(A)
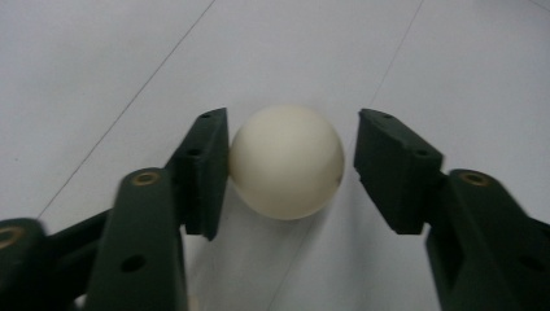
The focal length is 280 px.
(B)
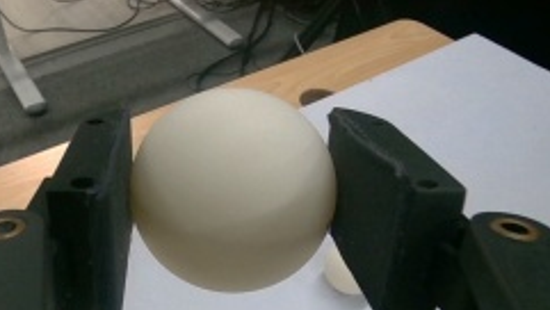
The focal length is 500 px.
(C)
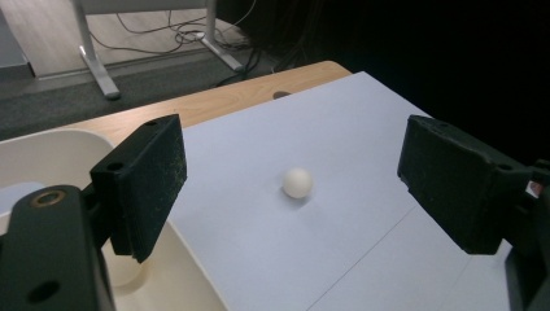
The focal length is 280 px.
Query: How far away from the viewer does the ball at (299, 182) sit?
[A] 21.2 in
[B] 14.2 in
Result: B
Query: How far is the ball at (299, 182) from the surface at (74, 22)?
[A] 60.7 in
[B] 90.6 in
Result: B
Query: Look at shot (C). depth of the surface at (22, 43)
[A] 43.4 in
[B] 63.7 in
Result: B
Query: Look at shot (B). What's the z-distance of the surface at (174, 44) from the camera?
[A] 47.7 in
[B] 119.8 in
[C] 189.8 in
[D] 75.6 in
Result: D
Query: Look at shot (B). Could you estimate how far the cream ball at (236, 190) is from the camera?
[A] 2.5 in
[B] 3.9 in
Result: B
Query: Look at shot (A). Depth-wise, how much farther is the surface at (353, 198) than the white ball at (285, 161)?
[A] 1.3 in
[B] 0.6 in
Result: A
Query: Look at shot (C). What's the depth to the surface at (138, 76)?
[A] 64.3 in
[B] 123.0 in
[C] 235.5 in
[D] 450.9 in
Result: A
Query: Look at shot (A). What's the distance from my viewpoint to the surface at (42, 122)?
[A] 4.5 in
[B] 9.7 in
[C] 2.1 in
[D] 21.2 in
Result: A
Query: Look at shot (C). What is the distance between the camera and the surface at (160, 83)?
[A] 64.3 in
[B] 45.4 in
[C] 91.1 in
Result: A
